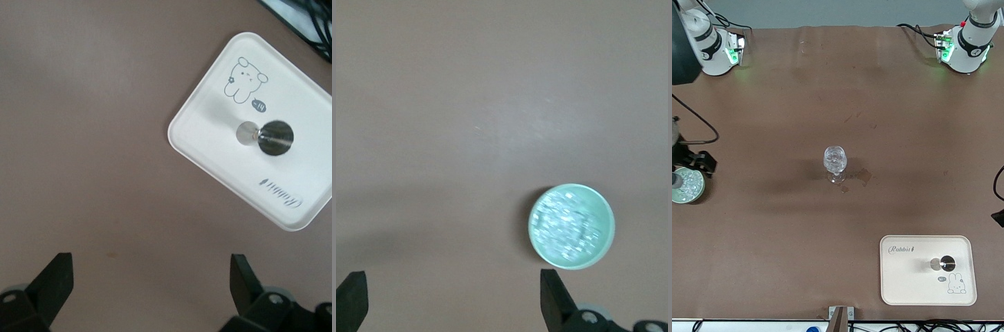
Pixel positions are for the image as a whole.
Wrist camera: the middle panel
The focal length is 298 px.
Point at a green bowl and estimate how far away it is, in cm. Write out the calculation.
Pixel: (606, 212)
Endpoints: (541, 196), (602, 257)
Apparent size = sqrt((602 - 541)^2 + (257 - 196)^2) = 86 px
True size ≈ 13.5 cm
Distance = focal length * true size / apparent size = 298 * 13.5 / 86 = 46.8 cm
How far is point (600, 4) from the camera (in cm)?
50.6
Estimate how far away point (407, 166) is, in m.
0.498
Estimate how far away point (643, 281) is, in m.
0.527
